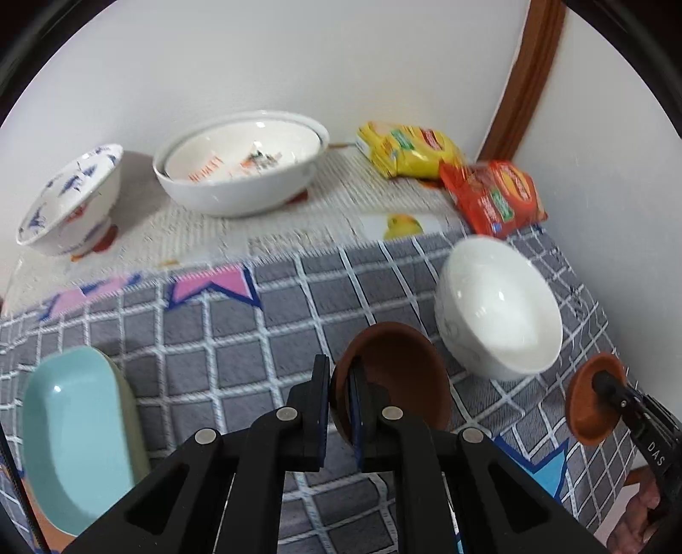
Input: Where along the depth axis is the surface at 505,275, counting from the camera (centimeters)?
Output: 20.6
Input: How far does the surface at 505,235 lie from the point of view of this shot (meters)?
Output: 0.265
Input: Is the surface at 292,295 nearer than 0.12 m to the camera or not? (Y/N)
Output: N
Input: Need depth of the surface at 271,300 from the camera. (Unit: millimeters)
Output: 204
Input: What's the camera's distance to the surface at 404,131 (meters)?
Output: 0.317
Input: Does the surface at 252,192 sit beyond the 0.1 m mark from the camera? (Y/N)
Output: Y
